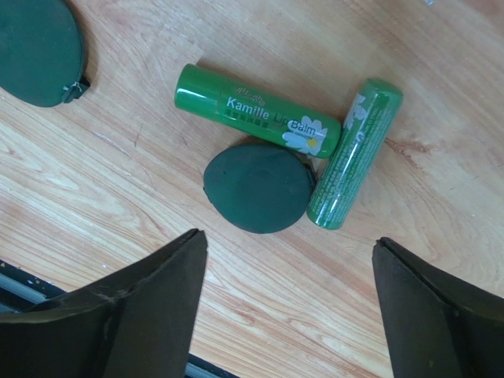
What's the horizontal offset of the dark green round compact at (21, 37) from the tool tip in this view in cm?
Left 10.9 cm
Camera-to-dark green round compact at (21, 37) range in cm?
14.6 cm
